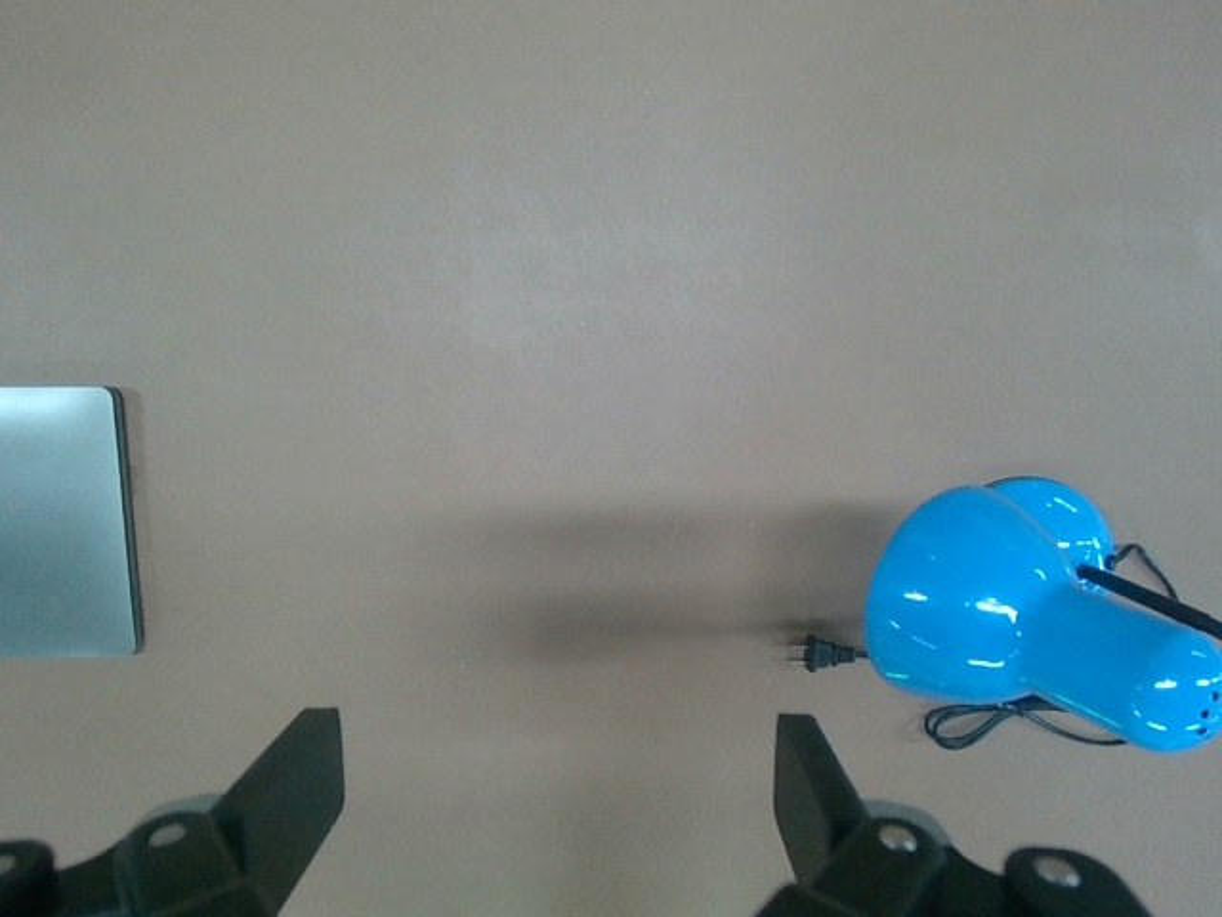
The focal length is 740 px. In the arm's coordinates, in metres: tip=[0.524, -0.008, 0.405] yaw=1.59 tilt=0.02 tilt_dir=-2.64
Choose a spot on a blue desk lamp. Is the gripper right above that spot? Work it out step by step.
Blue desk lamp: at (995, 606)
Going straight down, the gripper lands at: (602, 488)
Offset right in the image ≈ 0.190 m
Offset up in the image ≈ -0.028 m
Image right, in the arm's axes = (cos(yaw), sin(yaw)) = (cos(1.59), sin(1.59)) = (-0.019, 1.000)
Image up, in the arm's axes = (-sin(yaw), cos(yaw)) = (-1.000, -0.019)
Move = offset right × image right + offset up × image up = 0.190 × (-0.019, 1.000) + (-0.028) × (-1.000, -0.019) = (0.024, 0.191) m
Goal = tip + move = (0.524, -0.008) + (0.024, 0.191) = (0.548, 0.183) m
Distance to move = √(0.024² + 0.191²) = 0.193 m
Lined up (within 0.02 m)? 0.193 ≥ 0.02, so no
